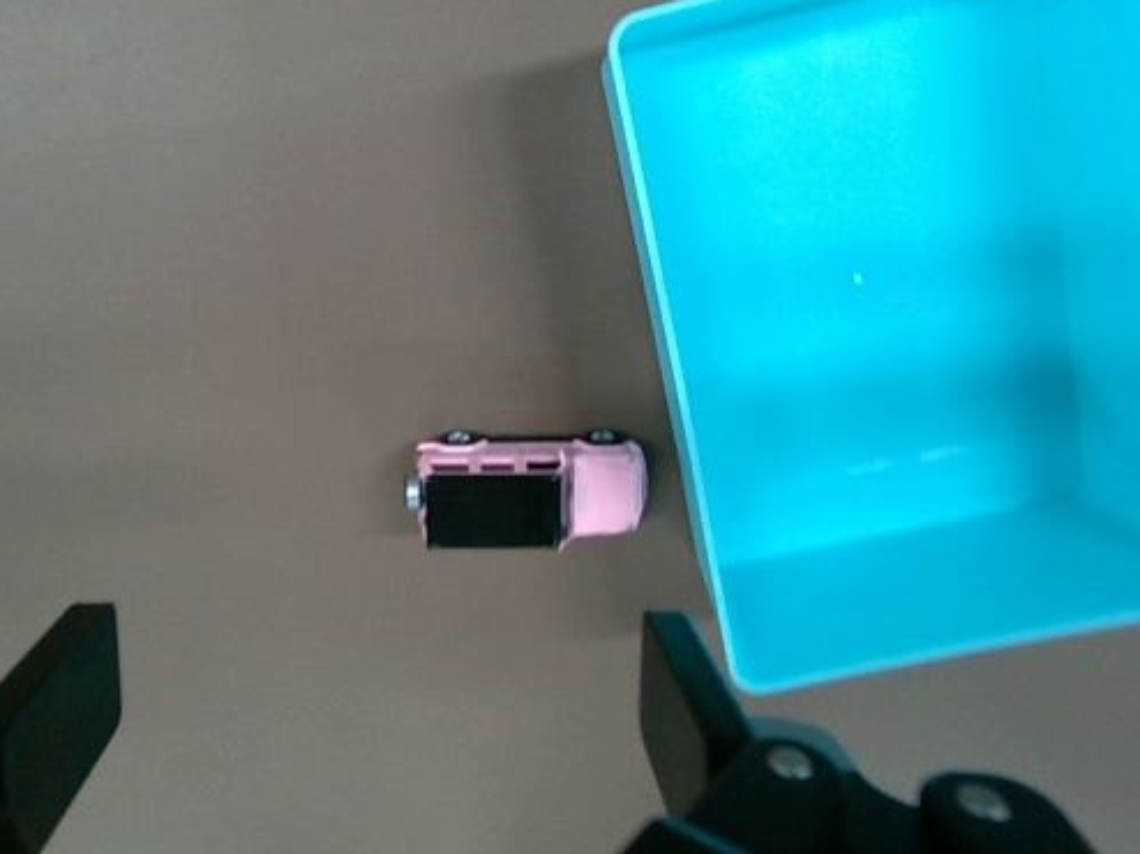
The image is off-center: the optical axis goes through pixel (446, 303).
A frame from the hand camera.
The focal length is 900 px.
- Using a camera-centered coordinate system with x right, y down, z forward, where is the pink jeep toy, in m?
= (0.017, 0.098, 0.470)
